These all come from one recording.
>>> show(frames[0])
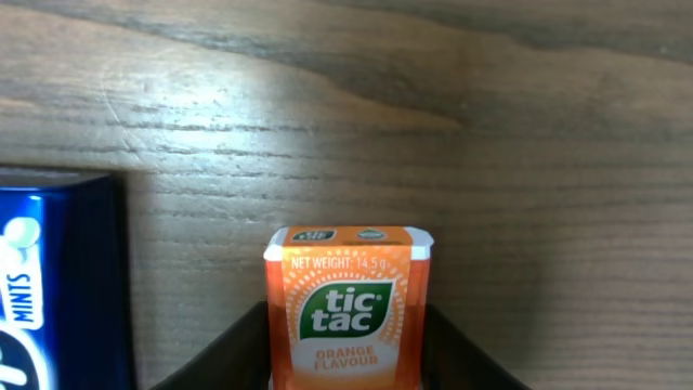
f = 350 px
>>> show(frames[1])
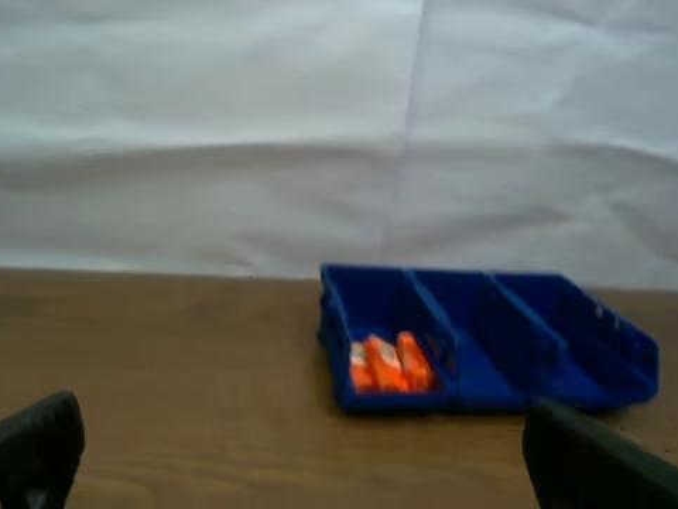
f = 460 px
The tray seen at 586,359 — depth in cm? 50.1
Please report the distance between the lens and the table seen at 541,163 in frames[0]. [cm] 9.6
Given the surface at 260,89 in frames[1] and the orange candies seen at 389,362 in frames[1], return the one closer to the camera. orange candies seen at 389,362 in frames[1]
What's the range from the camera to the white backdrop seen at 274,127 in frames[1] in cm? 58.6
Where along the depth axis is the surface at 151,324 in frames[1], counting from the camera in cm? 49.5
